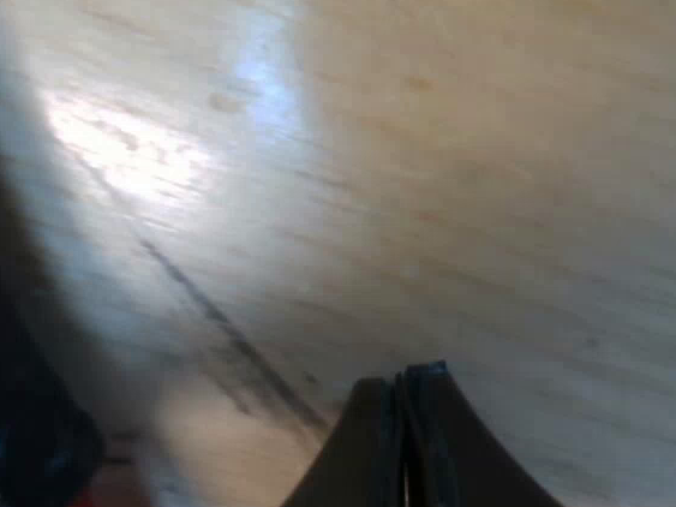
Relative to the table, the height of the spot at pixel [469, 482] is 0.046 m.
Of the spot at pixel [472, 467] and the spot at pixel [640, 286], the spot at pixel [640, 286] is lower.
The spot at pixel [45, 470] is 0.021 m above the table.
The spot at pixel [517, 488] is 0.047 m above the table.
